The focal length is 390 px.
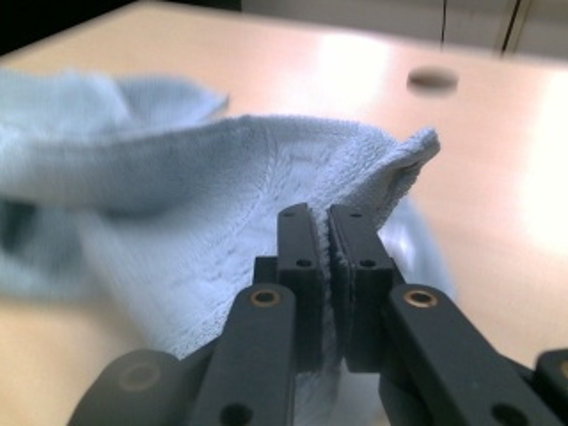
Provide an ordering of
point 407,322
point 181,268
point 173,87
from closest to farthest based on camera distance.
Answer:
point 407,322 → point 181,268 → point 173,87

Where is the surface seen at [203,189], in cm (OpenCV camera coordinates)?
(-4.2, -1.2, 20.1)

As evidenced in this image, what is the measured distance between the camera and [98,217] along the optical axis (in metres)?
0.217

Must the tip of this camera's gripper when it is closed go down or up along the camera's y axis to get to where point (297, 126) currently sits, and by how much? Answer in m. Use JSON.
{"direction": "up", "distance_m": 0.046}

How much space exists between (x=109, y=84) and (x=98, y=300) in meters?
0.249

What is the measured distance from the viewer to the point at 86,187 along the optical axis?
0.201 m

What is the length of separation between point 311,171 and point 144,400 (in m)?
0.134

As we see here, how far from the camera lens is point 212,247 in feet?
0.644

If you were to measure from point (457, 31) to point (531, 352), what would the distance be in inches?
58.55

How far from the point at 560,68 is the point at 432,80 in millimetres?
114

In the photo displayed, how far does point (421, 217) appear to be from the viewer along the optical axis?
0.811 feet

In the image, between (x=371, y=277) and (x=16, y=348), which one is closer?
(x=371, y=277)

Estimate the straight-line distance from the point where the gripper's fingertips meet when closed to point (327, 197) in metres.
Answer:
0.036

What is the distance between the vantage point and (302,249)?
8.4cm

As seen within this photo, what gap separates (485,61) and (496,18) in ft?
3.793

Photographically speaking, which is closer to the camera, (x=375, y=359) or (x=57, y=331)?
(x=375, y=359)

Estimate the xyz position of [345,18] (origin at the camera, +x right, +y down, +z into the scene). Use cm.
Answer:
(25.7, -81.5, 160.9)

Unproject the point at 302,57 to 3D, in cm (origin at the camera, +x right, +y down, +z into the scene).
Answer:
(2.1, -17.6, 43.7)

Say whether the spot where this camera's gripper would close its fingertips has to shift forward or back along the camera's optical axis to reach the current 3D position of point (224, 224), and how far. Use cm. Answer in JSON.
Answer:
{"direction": "forward", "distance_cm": 8.6}

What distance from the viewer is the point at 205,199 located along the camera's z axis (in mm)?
203

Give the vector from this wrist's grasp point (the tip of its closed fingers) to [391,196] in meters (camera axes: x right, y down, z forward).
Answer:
(0.031, -0.013, 0.030)

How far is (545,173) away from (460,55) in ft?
0.616

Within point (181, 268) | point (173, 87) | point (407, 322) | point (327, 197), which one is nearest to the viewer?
point (407, 322)

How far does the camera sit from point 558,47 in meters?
1.260

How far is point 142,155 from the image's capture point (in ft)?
0.634

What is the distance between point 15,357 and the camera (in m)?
0.209

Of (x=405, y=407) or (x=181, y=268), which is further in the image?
(x=181, y=268)
